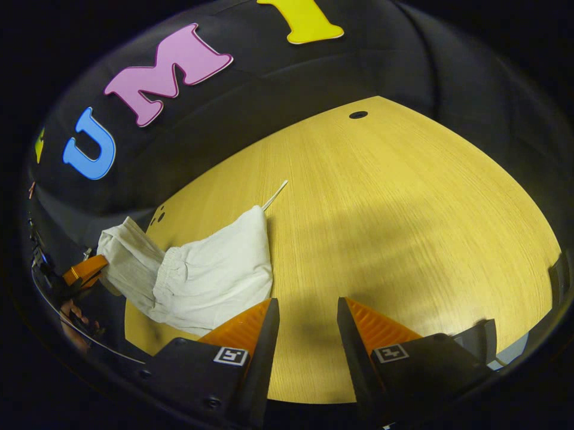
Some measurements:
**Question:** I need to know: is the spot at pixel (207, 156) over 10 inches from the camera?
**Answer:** yes

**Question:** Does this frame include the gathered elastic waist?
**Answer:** yes

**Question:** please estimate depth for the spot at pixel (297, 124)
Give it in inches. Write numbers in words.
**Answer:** twenty-two inches

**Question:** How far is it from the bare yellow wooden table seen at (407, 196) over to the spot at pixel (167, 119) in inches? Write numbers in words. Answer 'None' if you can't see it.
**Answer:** twenty-six inches

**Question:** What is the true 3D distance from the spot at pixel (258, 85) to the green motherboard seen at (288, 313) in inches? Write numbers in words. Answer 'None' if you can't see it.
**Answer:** None

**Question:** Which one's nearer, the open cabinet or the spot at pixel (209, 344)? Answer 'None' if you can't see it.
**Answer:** None

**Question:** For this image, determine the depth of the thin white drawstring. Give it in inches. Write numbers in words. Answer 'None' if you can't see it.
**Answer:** fifteen inches

